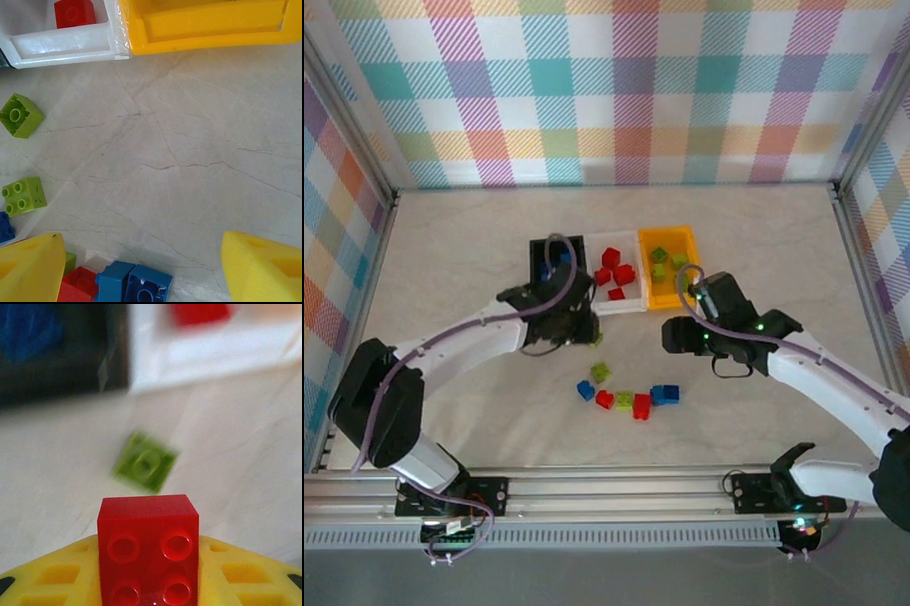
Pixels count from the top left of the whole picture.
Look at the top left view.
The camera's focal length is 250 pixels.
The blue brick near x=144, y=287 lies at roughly 190 millimetres from the camera.
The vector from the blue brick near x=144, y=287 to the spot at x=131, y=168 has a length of 96 millimetres.
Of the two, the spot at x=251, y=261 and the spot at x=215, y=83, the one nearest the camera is the spot at x=251, y=261.
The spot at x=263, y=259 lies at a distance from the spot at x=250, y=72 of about 167 millimetres.
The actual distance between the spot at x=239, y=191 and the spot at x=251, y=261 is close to 132 millimetres.
